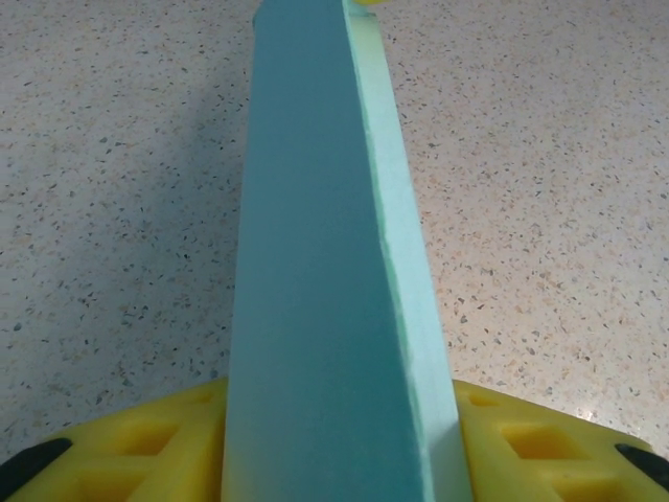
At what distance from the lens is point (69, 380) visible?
0.170m

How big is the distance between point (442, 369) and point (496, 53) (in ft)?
0.985

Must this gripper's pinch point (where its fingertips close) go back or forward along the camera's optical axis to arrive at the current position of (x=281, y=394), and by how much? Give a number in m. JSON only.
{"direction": "back", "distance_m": 0.025}

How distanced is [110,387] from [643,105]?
0.370 m

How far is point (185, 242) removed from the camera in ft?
0.671

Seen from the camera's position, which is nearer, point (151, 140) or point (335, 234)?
point (335, 234)

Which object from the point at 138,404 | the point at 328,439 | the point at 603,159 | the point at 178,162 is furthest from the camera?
the point at 603,159

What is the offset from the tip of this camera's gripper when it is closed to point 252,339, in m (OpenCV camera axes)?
(-0.017, -0.018, -0.017)

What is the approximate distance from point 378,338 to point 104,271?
174 millimetres

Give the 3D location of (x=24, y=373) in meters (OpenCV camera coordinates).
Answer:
(-0.131, 0.052, 0.170)

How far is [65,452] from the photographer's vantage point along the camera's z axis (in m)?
0.061

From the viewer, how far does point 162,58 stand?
0.875 feet

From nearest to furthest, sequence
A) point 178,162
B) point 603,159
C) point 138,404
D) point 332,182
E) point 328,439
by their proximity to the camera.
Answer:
point 328,439 < point 332,182 < point 138,404 < point 178,162 < point 603,159

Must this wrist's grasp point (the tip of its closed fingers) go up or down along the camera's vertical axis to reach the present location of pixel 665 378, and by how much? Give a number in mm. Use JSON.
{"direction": "down", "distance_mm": 26}

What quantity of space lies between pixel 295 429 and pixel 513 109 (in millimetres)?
272

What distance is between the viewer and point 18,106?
0.778 ft

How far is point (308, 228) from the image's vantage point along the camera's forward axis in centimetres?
8.1

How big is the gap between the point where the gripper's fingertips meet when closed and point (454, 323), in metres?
0.118

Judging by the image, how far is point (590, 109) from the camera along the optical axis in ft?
0.914

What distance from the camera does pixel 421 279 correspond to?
76 mm

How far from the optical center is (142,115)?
242mm

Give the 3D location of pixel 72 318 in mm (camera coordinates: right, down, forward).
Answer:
(-118, 31, 182)

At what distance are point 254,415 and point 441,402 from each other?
3.1 centimetres

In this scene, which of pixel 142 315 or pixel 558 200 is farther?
pixel 558 200

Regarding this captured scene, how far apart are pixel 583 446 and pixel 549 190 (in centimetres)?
20.9

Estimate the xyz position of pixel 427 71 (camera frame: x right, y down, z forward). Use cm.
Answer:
(6.5, -12.5, 28.2)

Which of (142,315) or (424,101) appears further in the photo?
(424,101)
